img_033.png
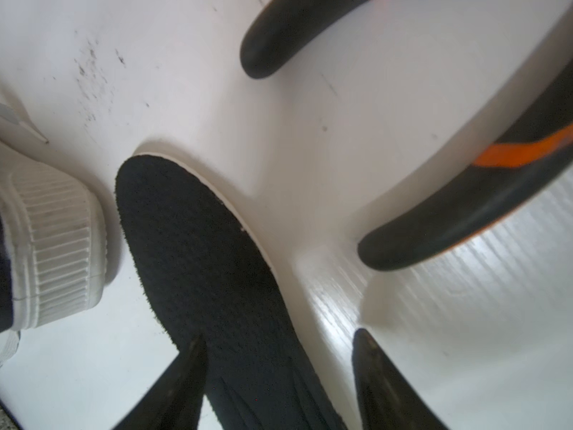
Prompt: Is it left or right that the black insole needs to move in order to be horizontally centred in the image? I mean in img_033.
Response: right

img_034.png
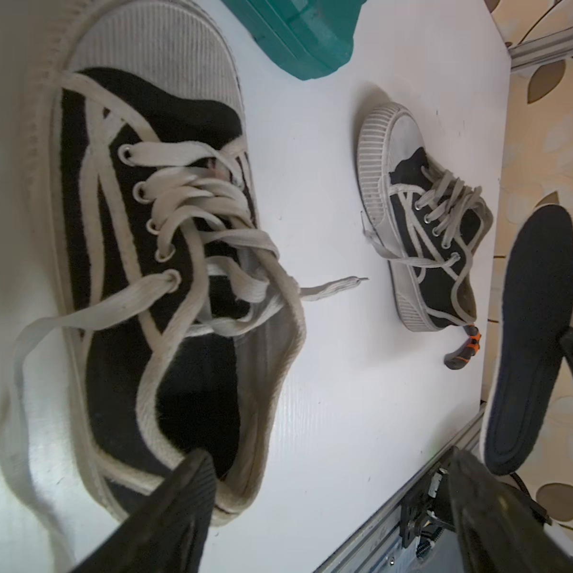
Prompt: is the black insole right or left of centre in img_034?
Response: right

